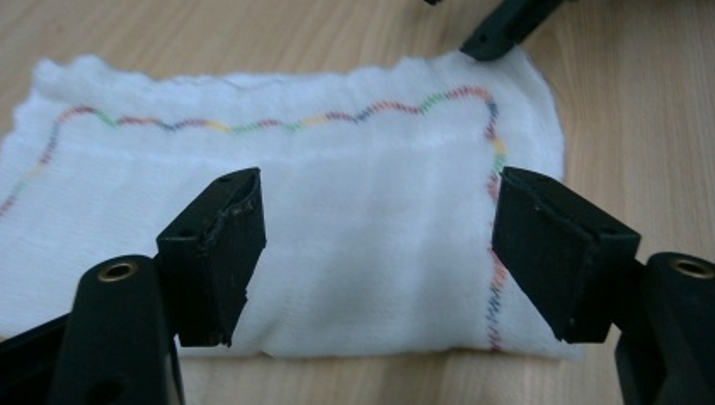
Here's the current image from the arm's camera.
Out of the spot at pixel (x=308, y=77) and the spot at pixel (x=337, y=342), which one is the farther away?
The spot at pixel (x=308, y=77).
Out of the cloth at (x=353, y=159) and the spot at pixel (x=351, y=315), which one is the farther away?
The cloth at (x=353, y=159).
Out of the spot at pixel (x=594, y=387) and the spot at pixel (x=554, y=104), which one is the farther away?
The spot at pixel (x=554, y=104).
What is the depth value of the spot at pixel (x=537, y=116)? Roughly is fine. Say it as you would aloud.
Eighteen centimetres.
